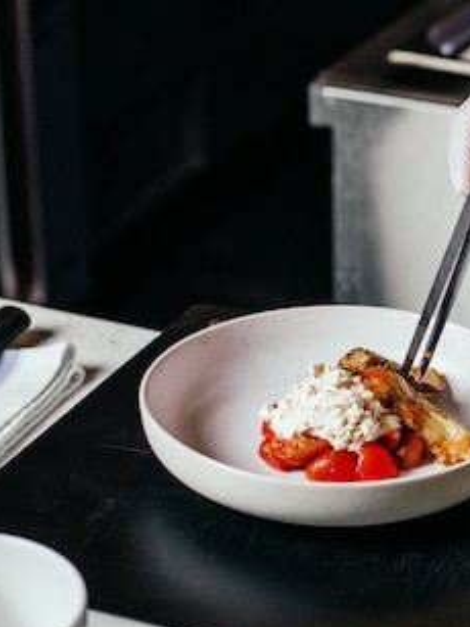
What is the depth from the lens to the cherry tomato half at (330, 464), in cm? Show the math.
Edges: (304, 470), (356, 470)
Physical span across the view ≈ 3.5 cm
Apparent span = 356 - 304 = 52 px
Focal length ≈ 1630 px
Depth = focal length * physical span / apparent span = 1630 * 3.5 / 52 = 109.7 cm
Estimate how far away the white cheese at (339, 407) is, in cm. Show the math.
Edges: (283, 438), (356, 375)
Physical span across the view ≈ 6.6 cm
Apparent span = sqrt((356 - 283)^2 + (438 - 375)^2) = 96 px
Depth = focal length * physical span / apparent span = 1630 * 6.6 / 96 = 112.1 cm
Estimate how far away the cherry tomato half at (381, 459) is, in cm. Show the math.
Edges: (355, 470), (401, 470)
Physical span across the view ≈ 3.1 cm
Apparent span = 401 - 355 = 46 px
Depth = focal length * physical span / apparent span = 1630 * 3.1 / 46 = 109.8 cm
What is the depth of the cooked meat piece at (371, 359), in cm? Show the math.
Edges: (342, 355), (447, 386)
Physical span across the view ≈ 8.0 cm
Apparent span = sqrt((447 - 342)^2 + (386 - 355)^2) = 109 px
Depth = focal length * physical span / apparent span = 1630 * 8.0 / 109 = 119.6 cm
